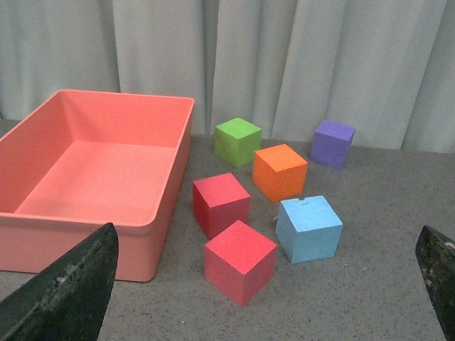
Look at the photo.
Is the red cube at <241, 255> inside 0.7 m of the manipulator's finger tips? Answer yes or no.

Yes.

